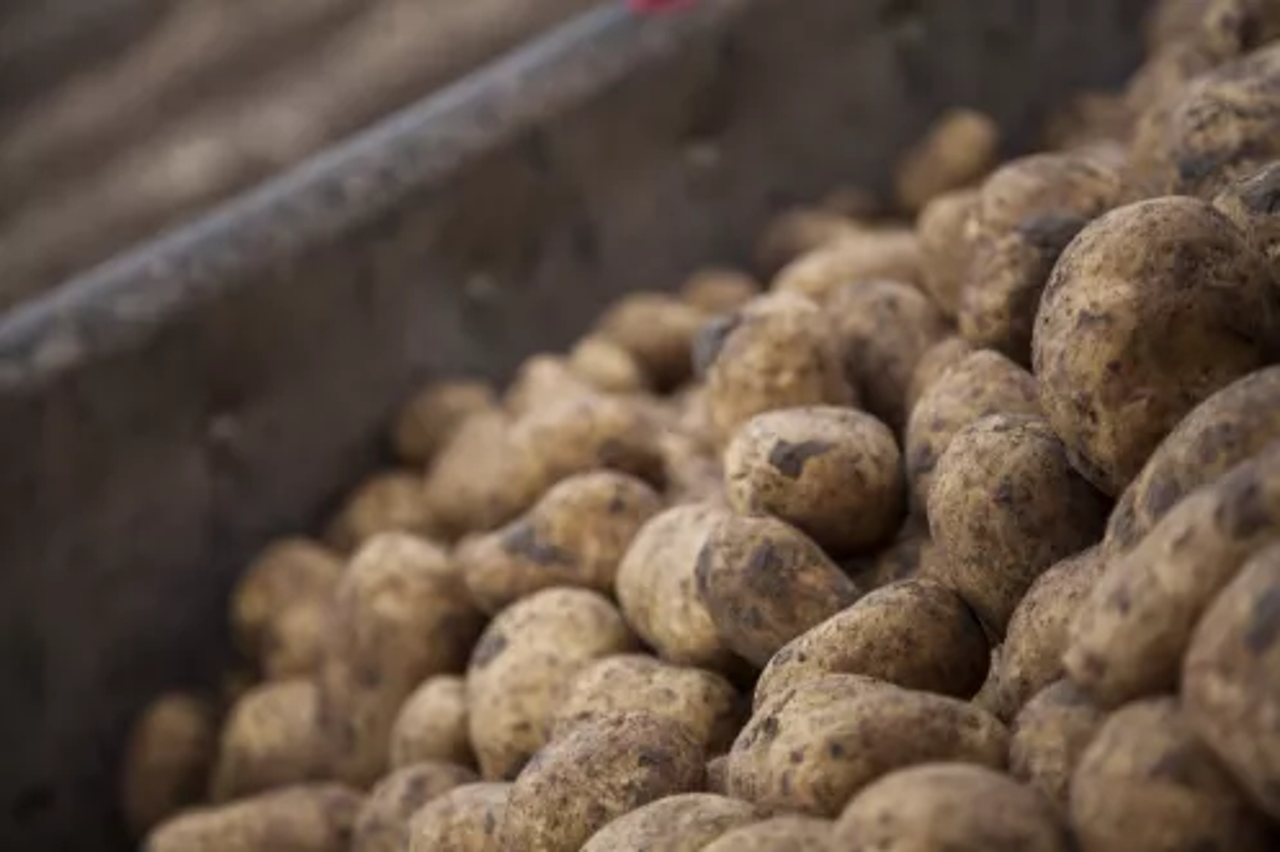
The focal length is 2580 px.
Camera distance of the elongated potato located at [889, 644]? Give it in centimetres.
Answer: Roughly 86.7 cm.
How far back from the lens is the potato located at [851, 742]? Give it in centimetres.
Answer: That's 78.8 cm.
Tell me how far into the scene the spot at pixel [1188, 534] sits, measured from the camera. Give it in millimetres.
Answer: Around 740 mm.
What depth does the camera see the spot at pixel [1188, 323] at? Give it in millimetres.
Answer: Around 825 mm.
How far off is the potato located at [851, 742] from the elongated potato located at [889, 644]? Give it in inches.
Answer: 3.3 in or so.
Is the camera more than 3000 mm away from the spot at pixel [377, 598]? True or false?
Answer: false
